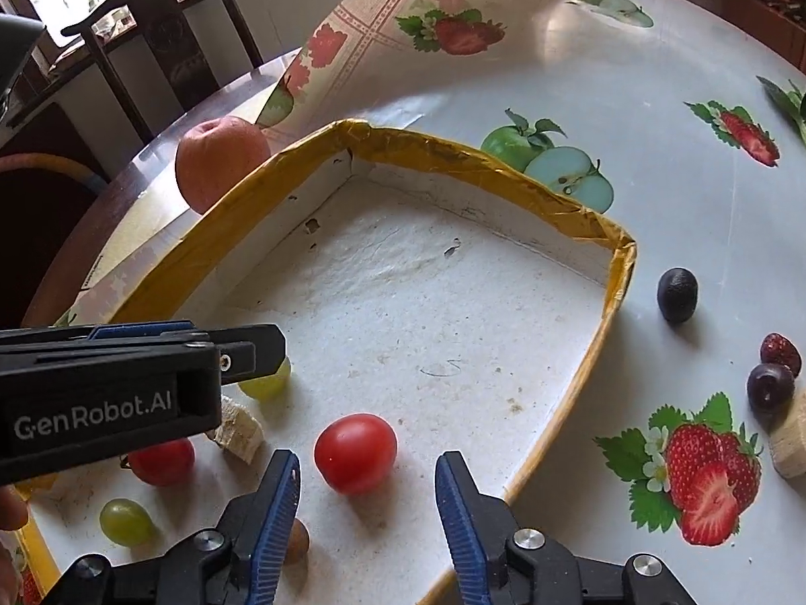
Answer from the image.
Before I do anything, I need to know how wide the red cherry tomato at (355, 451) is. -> 3 centimetres
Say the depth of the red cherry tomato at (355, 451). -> 15 centimetres
